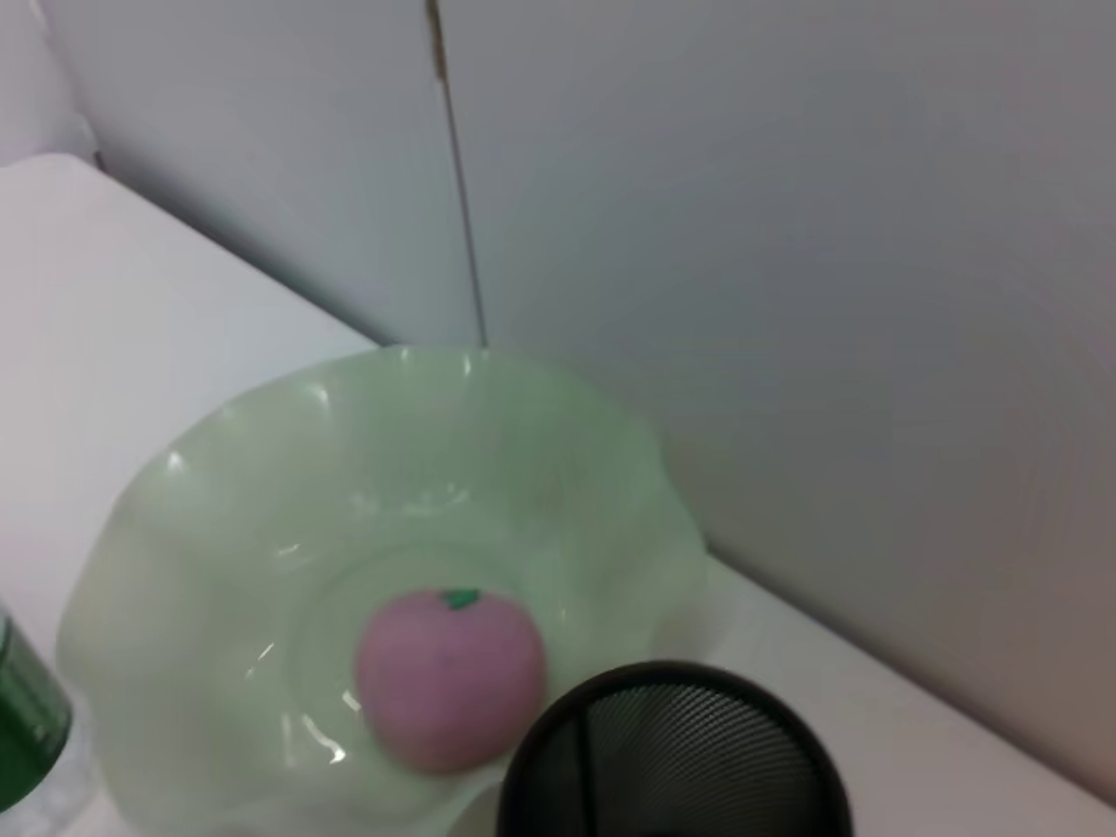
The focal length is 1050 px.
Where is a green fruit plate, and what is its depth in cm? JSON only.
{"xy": [211, 525], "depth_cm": 40.9}
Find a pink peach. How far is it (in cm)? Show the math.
Location: (449, 677)
Edges: (356, 681), (546, 681)
Span in the image = 546 − 356 = 190 px
Real span ≈ 6.4 cm
Depth = focal length × real span ÷ span in the image = 1050 × 6.4 ÷ 190 = 35.4 cm
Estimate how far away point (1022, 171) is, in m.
0.241
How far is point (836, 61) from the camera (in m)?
0.258
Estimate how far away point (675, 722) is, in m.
0.284
